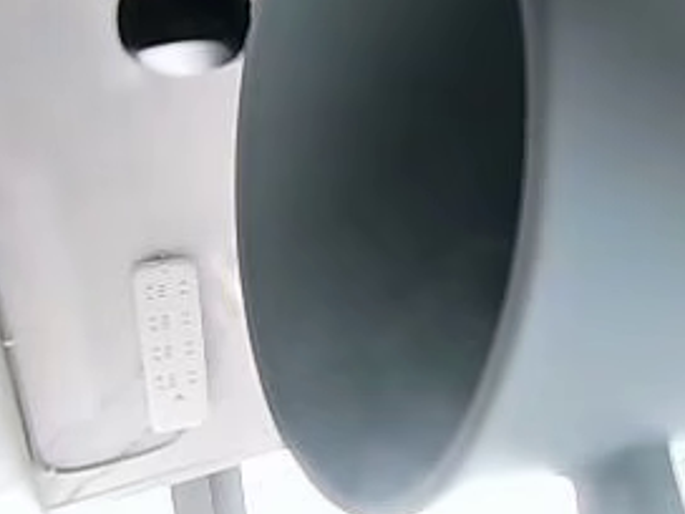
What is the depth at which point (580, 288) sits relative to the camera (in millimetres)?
72

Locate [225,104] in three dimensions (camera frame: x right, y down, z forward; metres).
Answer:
(-0.122, -0.162, 0.833)

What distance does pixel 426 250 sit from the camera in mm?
134

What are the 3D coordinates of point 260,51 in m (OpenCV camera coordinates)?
(-0.013, -0.034, 0.130)

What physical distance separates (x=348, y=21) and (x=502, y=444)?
0.076m

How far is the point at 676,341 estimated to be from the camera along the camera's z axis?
0.252 ft

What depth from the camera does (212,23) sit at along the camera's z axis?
13.1 cm

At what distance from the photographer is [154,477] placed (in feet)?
3.006

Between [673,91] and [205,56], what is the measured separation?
0.281 ft

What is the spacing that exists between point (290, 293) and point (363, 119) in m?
0.032

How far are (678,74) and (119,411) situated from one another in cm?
88.6

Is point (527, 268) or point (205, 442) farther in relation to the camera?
point (205, 442)

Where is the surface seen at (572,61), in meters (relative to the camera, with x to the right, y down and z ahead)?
(0.021, -0.018, 0.069)

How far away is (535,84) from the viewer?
0.071 m

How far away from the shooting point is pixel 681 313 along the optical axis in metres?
0.076

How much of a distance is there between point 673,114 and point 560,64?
14mm

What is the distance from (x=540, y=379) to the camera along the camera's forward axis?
74 mm

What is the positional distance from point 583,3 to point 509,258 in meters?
0.067

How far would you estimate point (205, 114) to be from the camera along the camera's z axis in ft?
2.722
